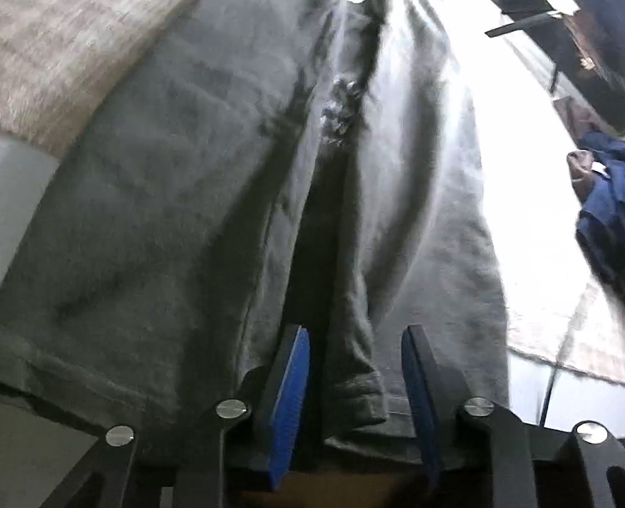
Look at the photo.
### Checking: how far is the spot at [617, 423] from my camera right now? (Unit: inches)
About 10.8 inches

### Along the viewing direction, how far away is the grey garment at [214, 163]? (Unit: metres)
About 0.178 metres

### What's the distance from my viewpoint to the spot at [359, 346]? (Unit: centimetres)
About 16.1 centimetres

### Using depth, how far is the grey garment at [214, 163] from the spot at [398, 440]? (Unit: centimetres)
About 16.0 centimetres

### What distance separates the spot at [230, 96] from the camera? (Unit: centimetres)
About 19.7 centimetres

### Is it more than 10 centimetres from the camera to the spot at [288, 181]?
Yes

